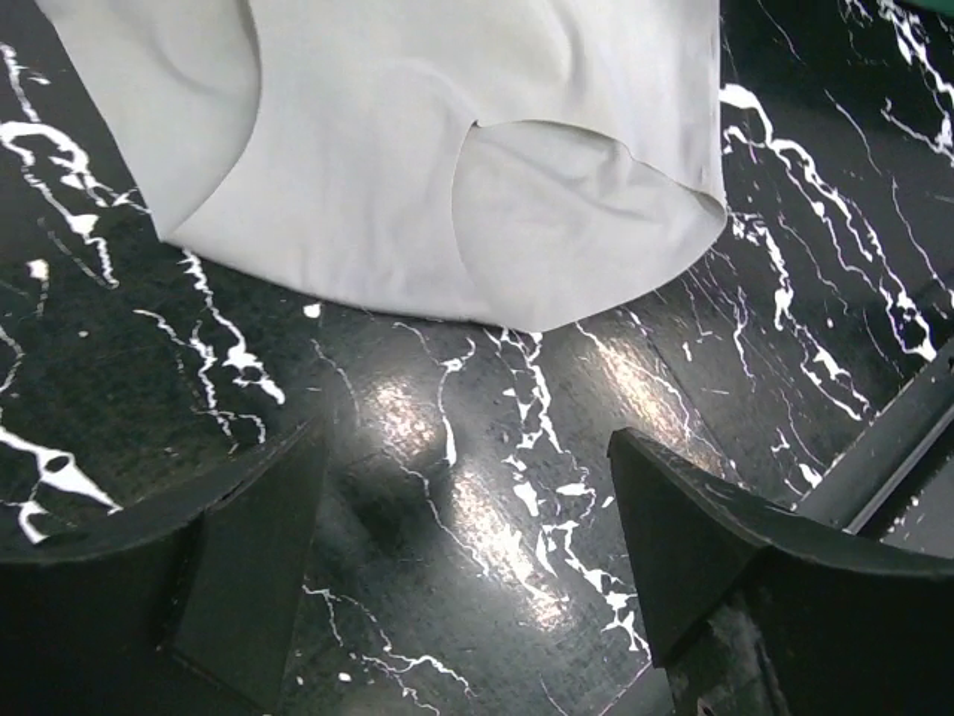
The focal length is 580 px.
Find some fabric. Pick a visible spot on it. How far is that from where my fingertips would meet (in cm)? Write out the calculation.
Where the fingertips would meet: at (471, 439), depth ≈ 14.9 cm
Fabric: at (479, 160), depth ≈ 24.4 cm
Forward = object depth - fingertip depth = 24.4 - 14.9 = 9.5 cm
Right of the fingertips ≈ 0.2 cm
Down from the fingertips ≈ -10.4 cm
Straight-line distance = √(forward² + right² + down²) = √(9.5² + 0.2² + (-10.4)²) = 14.1 cm
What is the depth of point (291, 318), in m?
0.217
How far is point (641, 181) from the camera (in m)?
0.266
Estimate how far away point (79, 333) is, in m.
0.196
